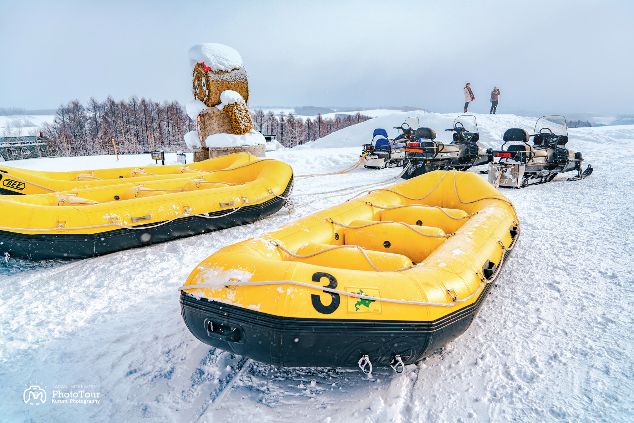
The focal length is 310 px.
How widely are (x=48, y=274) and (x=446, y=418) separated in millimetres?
3712

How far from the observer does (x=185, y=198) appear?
4000 millimetres

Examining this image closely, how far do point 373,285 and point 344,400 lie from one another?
0.65 meters

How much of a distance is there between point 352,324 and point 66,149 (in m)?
36.0

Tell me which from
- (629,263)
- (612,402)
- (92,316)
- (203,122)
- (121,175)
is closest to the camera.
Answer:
(612,402)

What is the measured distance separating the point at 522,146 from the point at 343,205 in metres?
4.98

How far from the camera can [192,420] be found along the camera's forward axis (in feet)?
5.23

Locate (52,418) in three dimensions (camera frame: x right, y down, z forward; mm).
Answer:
(-1378, 1078, 1628)

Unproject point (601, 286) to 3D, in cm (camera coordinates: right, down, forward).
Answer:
(238, 63, 260)

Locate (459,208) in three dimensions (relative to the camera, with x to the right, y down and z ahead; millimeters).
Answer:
(1732, -36, 3780)

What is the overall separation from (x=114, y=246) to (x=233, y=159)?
3246 mm

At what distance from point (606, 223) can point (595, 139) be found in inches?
519

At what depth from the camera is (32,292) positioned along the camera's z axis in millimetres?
2801

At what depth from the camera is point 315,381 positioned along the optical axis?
1.85 meters

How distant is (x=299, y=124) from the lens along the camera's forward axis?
40607 mm

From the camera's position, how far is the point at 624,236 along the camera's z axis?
3596 millimetres

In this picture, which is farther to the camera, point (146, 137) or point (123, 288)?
point (146, 137)

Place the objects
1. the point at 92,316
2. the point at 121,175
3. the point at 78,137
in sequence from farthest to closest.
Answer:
the point at 78,137 → the point at 121,175 → the point at 92,316

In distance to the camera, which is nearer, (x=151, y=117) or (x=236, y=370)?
(x=236, y=370)

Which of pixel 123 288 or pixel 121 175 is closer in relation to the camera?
pixel 123 288

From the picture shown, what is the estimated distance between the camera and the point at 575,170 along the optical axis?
24.8 feet

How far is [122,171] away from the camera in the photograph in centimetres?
590

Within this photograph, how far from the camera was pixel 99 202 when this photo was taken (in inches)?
168
